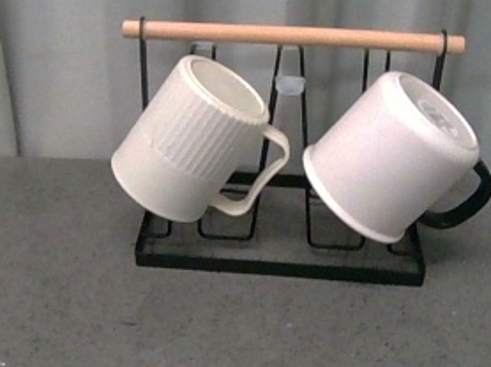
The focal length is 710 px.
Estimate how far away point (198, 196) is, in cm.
50.4
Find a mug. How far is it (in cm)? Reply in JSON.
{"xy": [205, 117], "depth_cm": 47.0}
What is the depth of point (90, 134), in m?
0.70
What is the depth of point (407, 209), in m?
0.48
